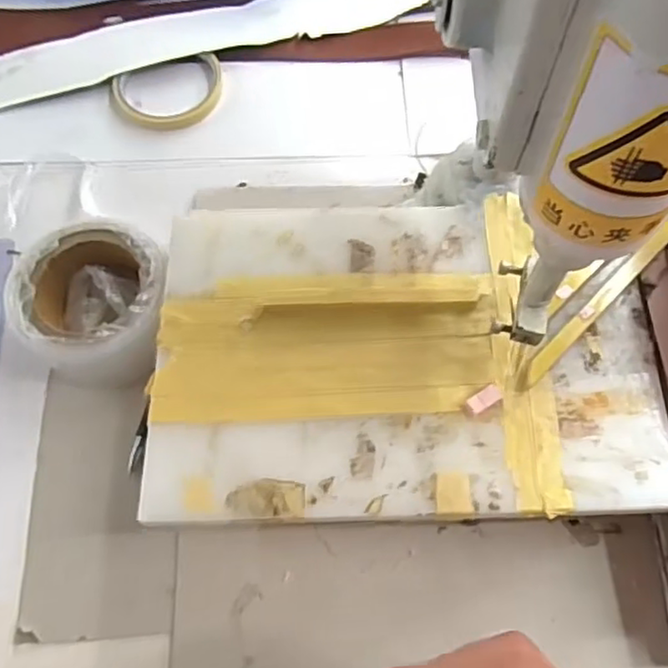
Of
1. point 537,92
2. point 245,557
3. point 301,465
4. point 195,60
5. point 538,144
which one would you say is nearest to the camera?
point 537,92

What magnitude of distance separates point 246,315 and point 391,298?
88mm

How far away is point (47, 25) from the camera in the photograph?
58.0 centimetres

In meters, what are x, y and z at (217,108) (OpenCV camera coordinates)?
(-0.094, -0.185, 0.540)

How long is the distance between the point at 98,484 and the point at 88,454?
0.071 feet

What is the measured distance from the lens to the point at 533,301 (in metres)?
0.331

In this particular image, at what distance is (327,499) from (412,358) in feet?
0.314

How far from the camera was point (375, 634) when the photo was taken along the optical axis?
384 mm

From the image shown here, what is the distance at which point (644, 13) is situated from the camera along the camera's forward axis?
0.159m

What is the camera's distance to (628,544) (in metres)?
0.393

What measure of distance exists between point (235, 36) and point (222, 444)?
0.358m

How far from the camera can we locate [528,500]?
347 mm

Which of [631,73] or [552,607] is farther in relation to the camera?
[552,607]

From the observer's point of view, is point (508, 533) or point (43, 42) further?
point (43, 42)

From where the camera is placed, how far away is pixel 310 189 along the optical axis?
0.508 metres

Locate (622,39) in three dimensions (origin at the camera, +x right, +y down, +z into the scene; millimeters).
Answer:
(78, -79, 169)

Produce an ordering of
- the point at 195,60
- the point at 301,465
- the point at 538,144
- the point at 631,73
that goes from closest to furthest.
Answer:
the point at 631,73, the point at 538,144, the point at 301,465, the point at 195,60

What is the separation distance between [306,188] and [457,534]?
28.1cm

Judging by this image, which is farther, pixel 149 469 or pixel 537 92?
pixel 149 469

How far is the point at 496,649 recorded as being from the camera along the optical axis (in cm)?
23.5

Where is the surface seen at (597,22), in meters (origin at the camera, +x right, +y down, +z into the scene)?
(0.074, -0.087, 0.175)

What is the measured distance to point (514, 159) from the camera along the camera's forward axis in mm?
234

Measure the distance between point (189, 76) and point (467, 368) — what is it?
0.349m
